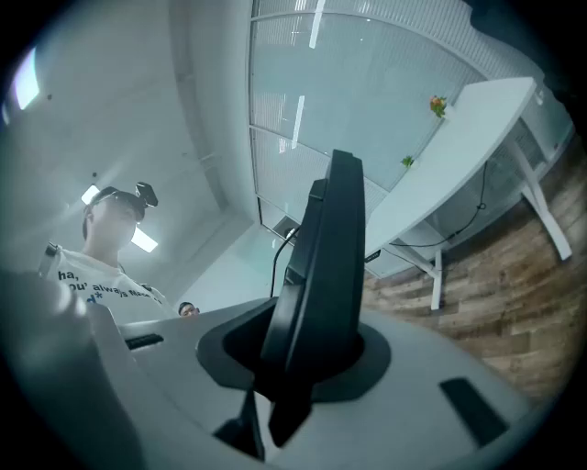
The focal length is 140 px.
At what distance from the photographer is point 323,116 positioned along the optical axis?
32.50 inches

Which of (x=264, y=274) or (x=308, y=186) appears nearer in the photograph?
(x=308, y=186)

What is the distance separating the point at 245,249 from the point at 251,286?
2.266ft

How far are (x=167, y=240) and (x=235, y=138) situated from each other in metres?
2.205

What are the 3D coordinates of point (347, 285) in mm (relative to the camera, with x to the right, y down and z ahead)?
(26, 25, 63)

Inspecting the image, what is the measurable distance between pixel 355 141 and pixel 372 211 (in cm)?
63.7

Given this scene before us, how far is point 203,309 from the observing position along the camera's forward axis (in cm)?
206.6

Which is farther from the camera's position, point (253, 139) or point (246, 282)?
point (246, 282)

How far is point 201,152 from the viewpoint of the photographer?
1.816 m

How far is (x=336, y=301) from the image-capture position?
0.196 ft

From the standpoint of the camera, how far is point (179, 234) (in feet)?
7.317

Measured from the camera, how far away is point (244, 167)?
1.764 metres

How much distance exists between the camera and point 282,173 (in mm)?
1450

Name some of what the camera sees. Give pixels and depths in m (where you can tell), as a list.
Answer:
- keyboard [322,275]: 0.066 m
- desk [459,156]

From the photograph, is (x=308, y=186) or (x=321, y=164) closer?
(x=321, y=164)

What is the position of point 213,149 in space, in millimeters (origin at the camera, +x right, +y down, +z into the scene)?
(-1297, -1349, 1838)

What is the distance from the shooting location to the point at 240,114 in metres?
1.158

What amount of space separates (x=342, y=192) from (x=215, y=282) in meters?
2.777
